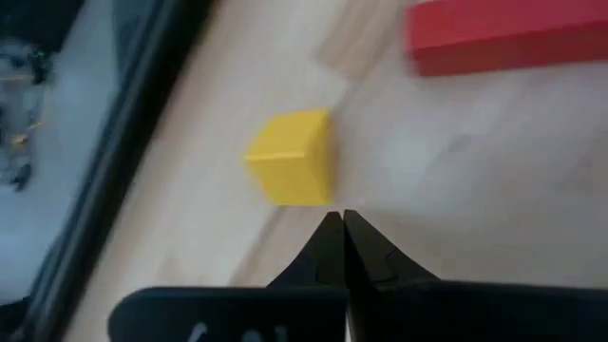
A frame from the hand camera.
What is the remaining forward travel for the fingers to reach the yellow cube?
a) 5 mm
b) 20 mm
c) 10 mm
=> b
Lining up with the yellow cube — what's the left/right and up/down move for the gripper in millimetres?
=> Left 16 mm / up 19 mm
